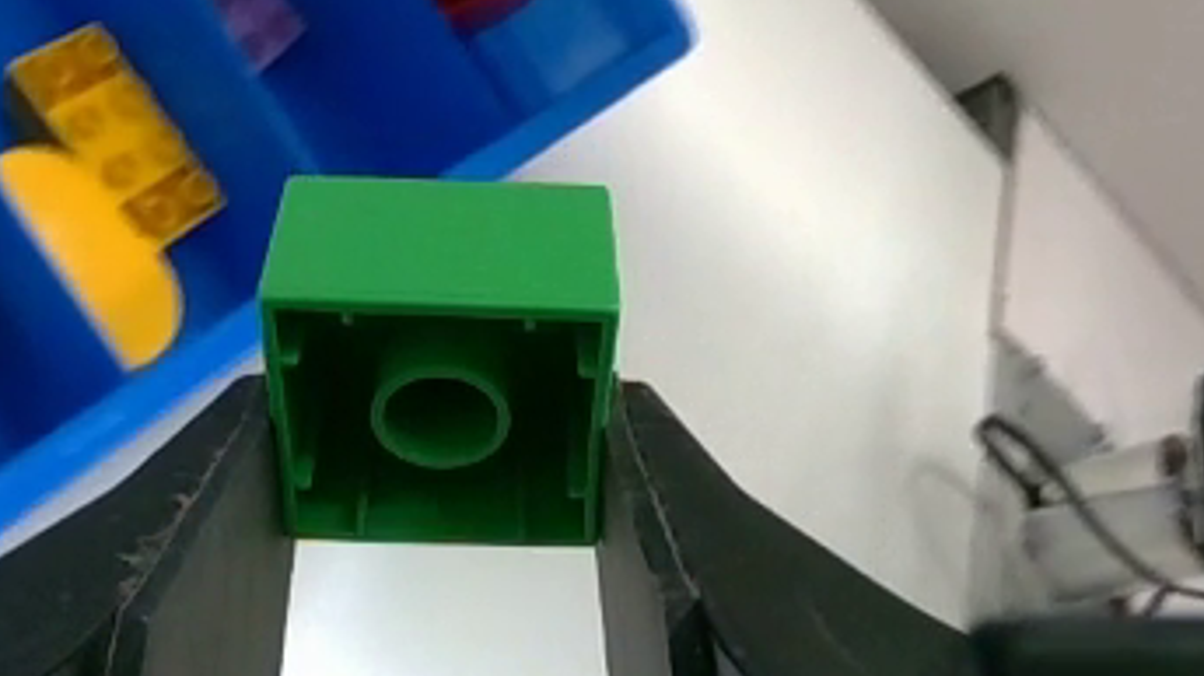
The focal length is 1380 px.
**Question:** If the yellow disc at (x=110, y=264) is the target, which direction of camera turn would worsen the aim, right or left?
A) right
B) left
**Answer:** A

**Question:** Filling the blank in 'the yellow disc is to the ___ of the green lego at (x=435, y=309)', which word makes it false, left or right?
A) right
B) left
**Answer:** A

**Question:** Is it false or true that the yellow lego at (x=78, y=82) lies on the side of the green lego at (x=435, y=309) opposite the right?
A) false
B) true
**Answer:** B

**Question:** In a camera frame with z pointing forward, is the z-offset from the yellow lego at (x=78, y=82) to the green lego at (x=435, y=309) positive or negative?
A) positive
B) negative
**Answer:** B

**Question:** Printing this photo line by line beginning at the top, would the yellow lego at (x=78, y=82) start printing later than the green lego at (x=435, y=309)?
A) no
B) yes
**Answer:** A

**Question:** To stretch a string straight from the camera to one object, which needs the longer string, the yellow disc or the green lego at (x=435, y=309)?
A) the green lego
B) the yellow disc
**Answer:** B

